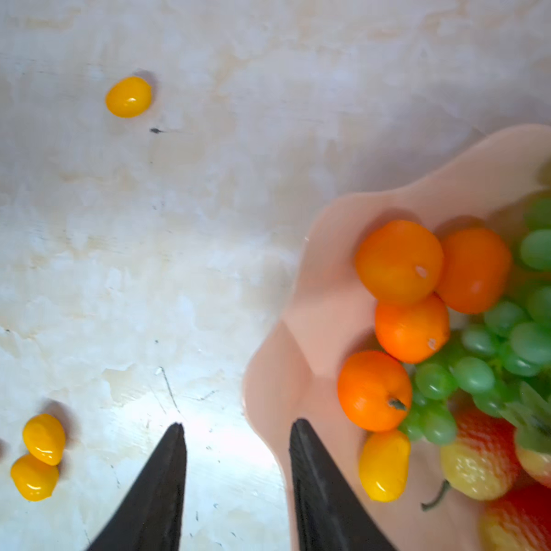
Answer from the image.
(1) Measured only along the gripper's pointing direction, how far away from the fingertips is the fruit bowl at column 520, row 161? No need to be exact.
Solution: About 4 inches
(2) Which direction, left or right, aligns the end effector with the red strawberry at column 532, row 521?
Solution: Right
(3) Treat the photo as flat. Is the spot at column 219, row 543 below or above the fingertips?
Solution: Below
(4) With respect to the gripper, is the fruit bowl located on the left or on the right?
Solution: Right
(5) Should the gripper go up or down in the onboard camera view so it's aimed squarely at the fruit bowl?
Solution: Up
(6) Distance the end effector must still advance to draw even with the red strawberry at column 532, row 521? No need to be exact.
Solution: About 1 inch
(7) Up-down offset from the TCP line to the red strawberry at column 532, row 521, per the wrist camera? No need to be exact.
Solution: Down by 4 inches
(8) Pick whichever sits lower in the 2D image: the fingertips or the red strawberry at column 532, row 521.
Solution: The red strawberry at column 532, row 521
